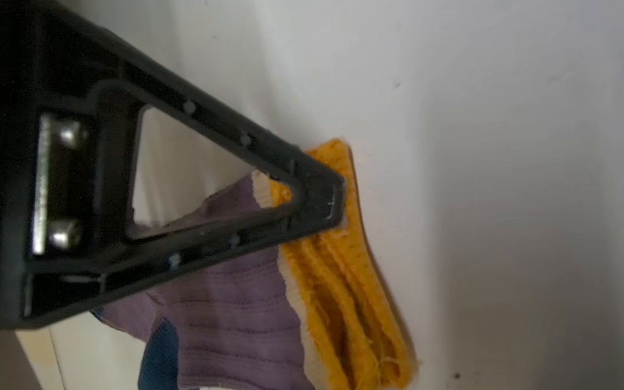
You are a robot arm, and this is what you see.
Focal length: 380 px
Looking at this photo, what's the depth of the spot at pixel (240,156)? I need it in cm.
10.3 cm

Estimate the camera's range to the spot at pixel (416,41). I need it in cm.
9.8 cm

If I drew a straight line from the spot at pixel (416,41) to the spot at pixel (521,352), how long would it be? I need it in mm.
82 mm

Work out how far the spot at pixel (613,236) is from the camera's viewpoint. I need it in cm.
7.2 cm

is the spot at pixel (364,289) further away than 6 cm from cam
yes

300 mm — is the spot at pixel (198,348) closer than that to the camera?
yes

